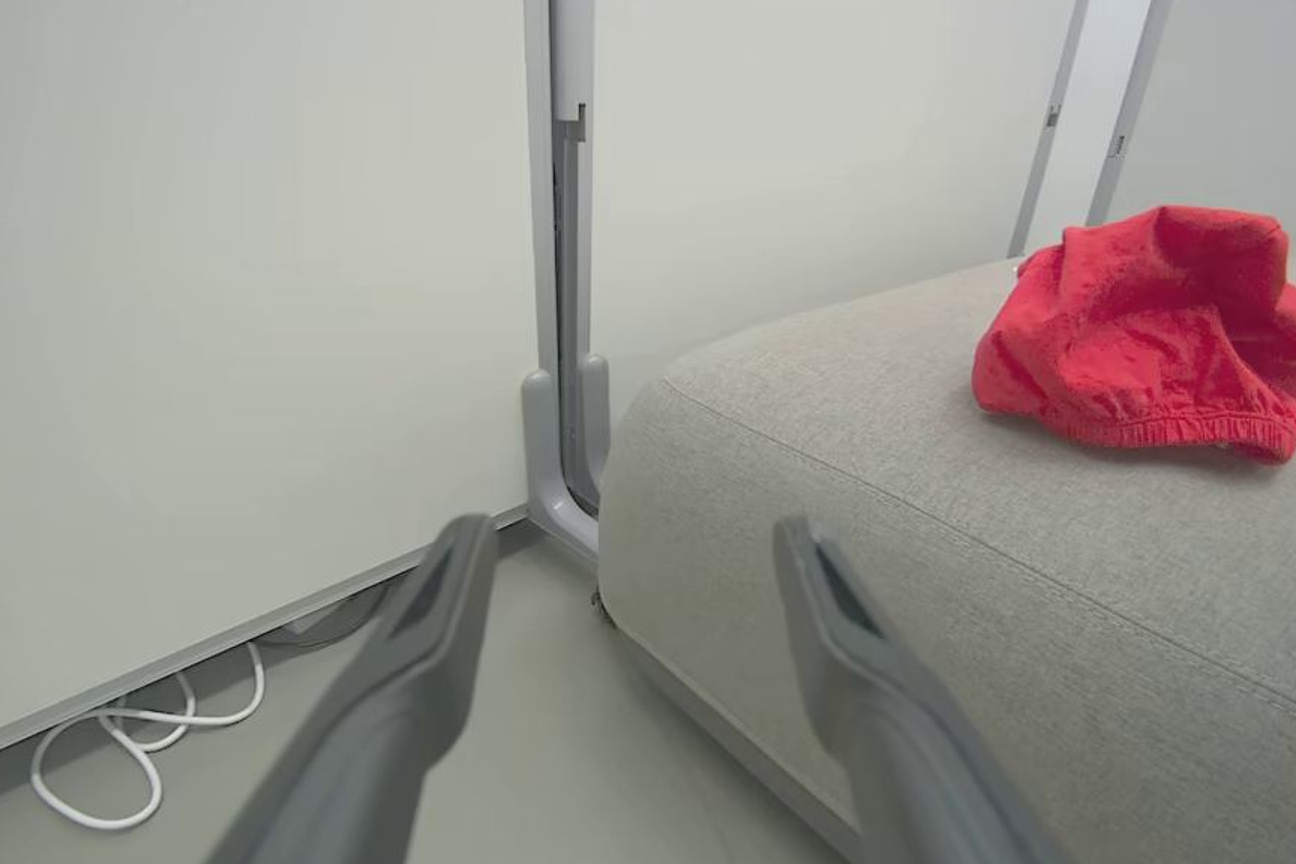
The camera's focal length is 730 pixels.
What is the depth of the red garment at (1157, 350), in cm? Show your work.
Actual size ≈ 12.3 cm
Endpoints: (1149, 444), (1171, 206)
Size in the image = √((1171 − 1149)² + (444 − 206)²) = 239 px
Depth = focal length × actual size ÷ size in the image = 730 × 12.3 ÷ 239 = 37.6 cm
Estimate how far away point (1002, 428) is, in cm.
42.8
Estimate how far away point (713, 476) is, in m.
0.493
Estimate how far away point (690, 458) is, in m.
0.512
